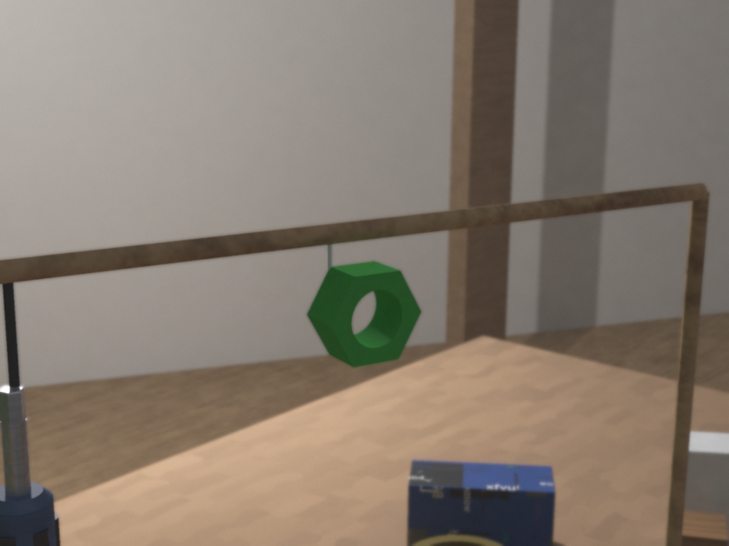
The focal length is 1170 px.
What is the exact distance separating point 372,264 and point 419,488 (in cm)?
66.1

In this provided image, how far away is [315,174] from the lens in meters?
3.53

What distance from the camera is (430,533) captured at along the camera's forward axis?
104.9 cm

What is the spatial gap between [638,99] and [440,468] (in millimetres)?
3021

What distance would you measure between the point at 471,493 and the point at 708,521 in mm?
210

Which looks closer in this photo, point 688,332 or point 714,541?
point 688,332

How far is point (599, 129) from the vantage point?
12.633ft

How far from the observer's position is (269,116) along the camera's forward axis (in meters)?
3.44

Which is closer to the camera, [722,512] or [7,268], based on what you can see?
[7,268]

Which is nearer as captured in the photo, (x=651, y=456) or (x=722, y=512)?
(x=722, y=512)

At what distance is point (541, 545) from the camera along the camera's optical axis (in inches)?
40.99

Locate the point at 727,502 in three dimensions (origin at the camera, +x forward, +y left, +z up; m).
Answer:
(1.069, -0.332, -0.210)

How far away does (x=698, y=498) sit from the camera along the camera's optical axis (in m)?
1.07

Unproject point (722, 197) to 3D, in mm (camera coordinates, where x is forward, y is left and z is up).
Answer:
(4090, -1254, 265)

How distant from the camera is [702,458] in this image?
3.486ft

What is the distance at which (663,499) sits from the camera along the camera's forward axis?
46.90 inches

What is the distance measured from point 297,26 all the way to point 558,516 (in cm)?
248.4
